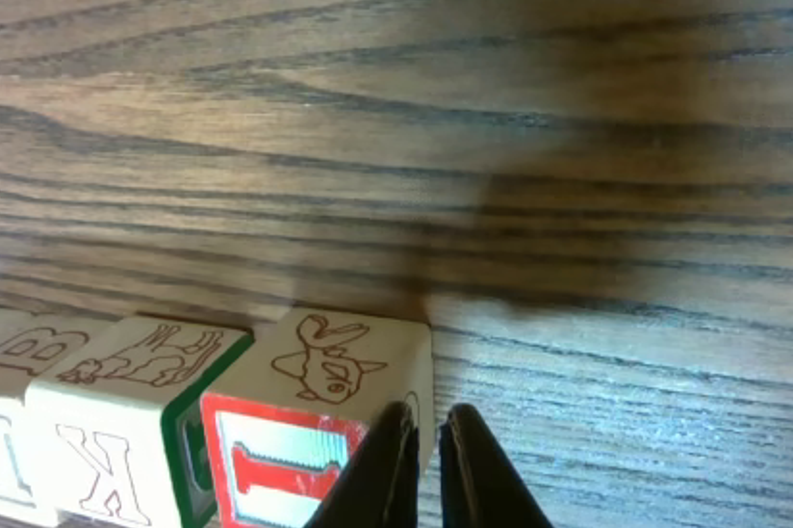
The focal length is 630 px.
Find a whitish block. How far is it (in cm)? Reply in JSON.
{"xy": [112, 407], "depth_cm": 10.7}
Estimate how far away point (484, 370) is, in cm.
11.8
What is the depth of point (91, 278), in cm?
14.1
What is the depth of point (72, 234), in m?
0.138
